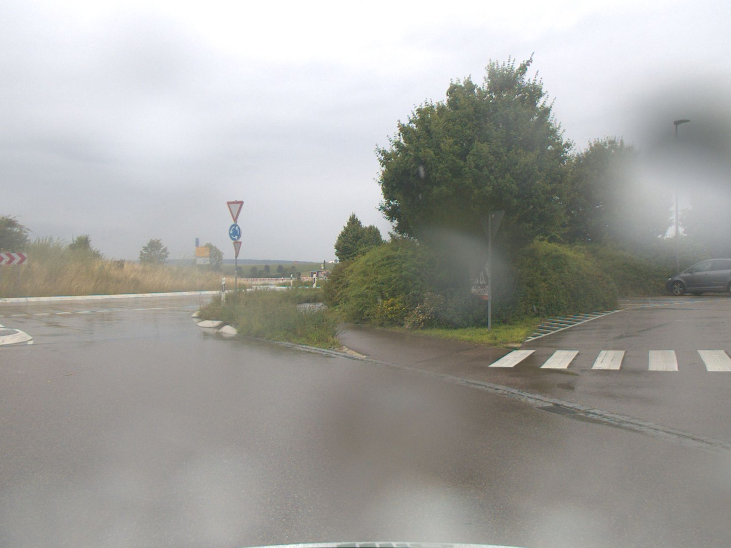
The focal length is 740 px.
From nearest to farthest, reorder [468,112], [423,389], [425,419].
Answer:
1. [425,419]
2. [423,389]
3. [468,112]

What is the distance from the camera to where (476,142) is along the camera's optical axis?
58.7 feet

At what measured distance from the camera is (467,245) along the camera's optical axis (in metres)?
18.4

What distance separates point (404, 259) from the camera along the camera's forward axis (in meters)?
22.3

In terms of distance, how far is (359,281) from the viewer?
76.7 feet

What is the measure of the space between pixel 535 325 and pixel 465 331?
2.11 m

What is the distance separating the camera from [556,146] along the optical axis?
19.2 metres

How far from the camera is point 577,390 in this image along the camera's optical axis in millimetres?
9472

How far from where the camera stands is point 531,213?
57.7 ft

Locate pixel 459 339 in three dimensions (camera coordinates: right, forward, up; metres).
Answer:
(2.11, 16.50, -1.38)

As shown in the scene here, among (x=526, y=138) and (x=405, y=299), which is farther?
(x=405, y=299)

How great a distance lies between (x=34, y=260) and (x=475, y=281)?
104 ft

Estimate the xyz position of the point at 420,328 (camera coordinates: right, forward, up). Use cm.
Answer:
(142, 1912, -135)

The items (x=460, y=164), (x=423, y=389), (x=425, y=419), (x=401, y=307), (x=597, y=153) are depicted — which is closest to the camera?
(x=425, y=419)

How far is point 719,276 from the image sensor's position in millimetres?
31720

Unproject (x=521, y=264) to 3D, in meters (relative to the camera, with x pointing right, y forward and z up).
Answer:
(4.49, 21.17, 0.25)

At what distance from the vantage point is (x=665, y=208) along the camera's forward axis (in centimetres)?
3668

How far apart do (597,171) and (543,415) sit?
30219mm

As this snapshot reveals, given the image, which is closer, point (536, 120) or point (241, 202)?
point (536, 120)

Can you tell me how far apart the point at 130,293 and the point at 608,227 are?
2399cm

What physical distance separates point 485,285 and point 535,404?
9233 mm

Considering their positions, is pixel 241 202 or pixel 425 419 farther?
pixel 241 202

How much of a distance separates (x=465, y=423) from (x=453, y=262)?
14.5 m
